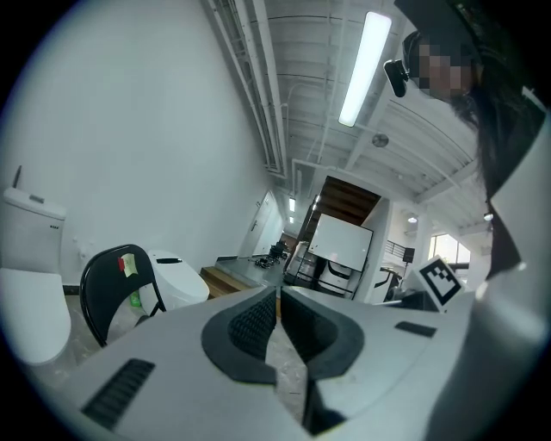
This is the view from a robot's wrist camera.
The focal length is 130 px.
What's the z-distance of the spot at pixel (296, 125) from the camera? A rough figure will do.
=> I'd estimate 1.9m.
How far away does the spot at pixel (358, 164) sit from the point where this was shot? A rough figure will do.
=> Estimated at 2.1m.
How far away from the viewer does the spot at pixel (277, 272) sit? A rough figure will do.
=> Roughly 3.8m.
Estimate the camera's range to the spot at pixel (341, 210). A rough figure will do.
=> Approximately 3.1m.
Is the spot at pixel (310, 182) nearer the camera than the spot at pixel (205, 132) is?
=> nope
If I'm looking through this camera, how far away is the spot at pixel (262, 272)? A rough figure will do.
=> I'd estimate 3.1m.
